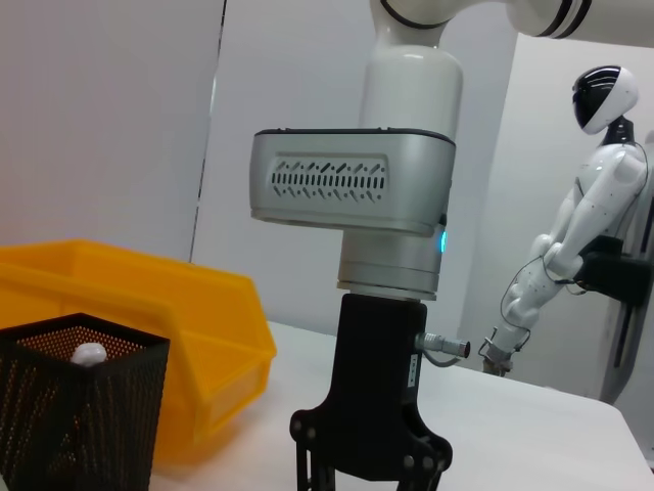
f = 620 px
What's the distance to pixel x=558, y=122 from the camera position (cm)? Roughly 231 cm.
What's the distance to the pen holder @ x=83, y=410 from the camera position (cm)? Roughly 32 cm.
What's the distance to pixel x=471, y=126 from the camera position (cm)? Roughly 82 cm.
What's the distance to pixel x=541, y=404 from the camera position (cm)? Roughly 71 cm.
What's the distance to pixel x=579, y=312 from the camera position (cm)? Roughly 217 cm.
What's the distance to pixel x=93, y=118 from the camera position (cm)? Roughly 65 cm.
